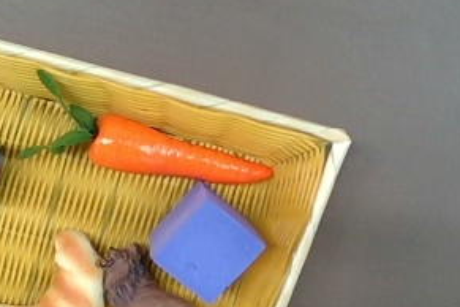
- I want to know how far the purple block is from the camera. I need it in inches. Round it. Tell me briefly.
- It's roughly 18 inches from the lens.
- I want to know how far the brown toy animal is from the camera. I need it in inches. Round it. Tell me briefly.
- It's roughly 19 inches from the lens.
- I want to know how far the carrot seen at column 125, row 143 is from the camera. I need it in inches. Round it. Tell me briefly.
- It's roughly 18 inches from the lens.
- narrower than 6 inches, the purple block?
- yes
